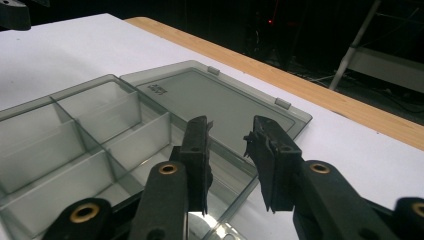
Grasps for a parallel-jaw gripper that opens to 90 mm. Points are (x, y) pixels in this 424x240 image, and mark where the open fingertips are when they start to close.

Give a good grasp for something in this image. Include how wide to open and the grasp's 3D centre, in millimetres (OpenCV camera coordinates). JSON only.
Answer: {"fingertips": [[278, 117], [291, 98]], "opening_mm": 53, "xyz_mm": [98, -17, 289]}

